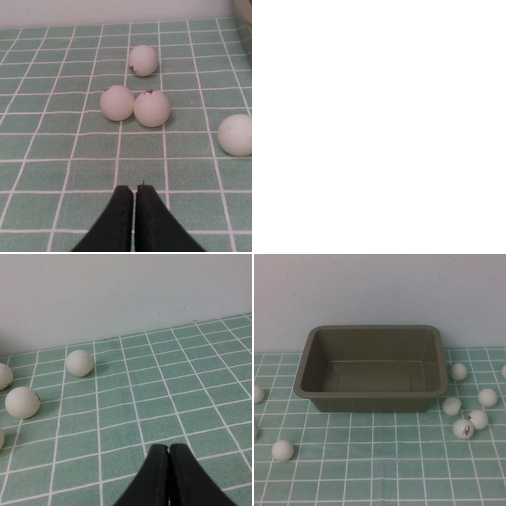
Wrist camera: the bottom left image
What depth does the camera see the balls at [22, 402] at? 39.0cm
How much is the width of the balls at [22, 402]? 4.0cm
